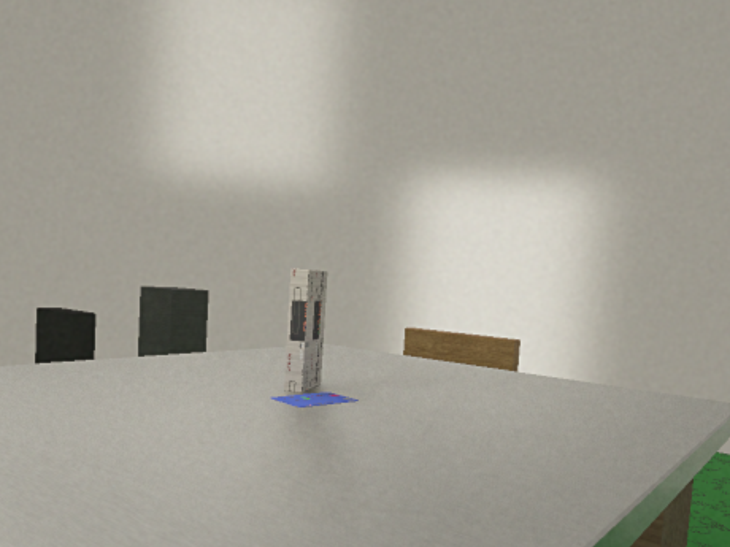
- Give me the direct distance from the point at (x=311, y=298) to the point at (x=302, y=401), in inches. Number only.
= 5
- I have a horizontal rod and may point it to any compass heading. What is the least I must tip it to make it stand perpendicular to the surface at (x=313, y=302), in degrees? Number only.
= 0
